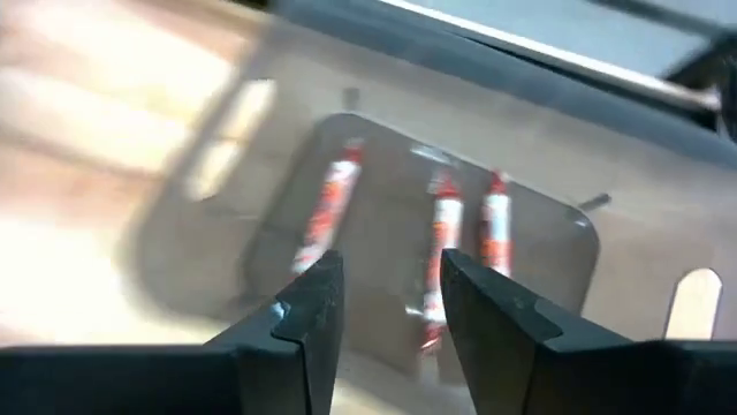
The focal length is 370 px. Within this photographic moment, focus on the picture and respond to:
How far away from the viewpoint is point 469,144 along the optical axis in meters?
0.219

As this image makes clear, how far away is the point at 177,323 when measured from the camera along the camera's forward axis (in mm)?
195

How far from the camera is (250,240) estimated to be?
207 mm

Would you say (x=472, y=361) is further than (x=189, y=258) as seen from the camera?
No

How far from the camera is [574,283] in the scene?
199mm

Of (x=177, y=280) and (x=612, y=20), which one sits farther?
(x=612, y=20)

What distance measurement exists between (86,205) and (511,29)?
0.927ft

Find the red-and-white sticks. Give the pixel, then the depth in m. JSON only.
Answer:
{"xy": [441, 231], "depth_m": 0.200}

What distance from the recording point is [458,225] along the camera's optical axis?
0.677ft

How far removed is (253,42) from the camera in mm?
242

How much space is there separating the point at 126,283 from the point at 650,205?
0.294 meters

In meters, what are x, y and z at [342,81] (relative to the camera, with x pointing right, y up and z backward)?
(-0.015, 0.077, -0.234)

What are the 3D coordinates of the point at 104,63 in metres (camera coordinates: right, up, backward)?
(-0.168, 0.090, -0.238)

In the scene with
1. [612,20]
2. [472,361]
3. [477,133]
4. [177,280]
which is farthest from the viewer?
[612,20]

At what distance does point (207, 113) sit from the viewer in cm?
22.8

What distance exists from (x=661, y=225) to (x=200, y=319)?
0.257 m

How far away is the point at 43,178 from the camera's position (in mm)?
217

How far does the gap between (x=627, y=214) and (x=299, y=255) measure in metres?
0.184
